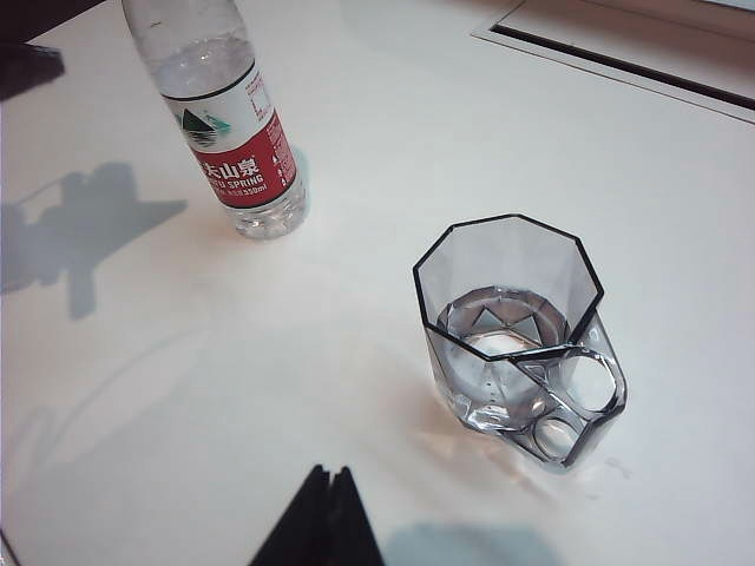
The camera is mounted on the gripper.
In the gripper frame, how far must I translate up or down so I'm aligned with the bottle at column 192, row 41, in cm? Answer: up by 4.2 cm
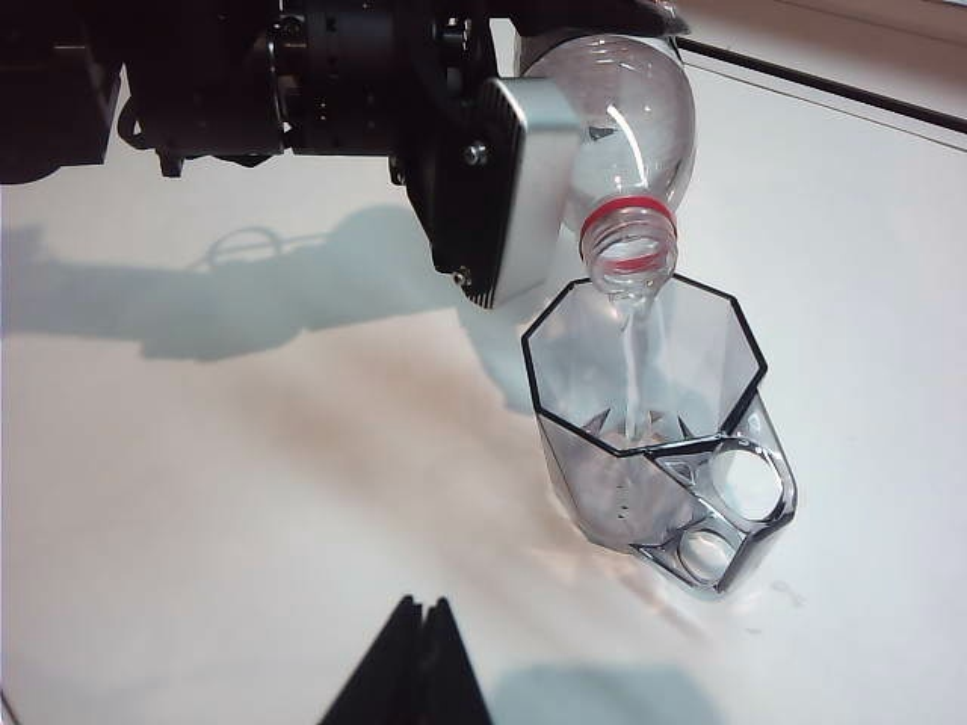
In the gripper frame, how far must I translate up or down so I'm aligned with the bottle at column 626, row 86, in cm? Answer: up by 4.2 cm
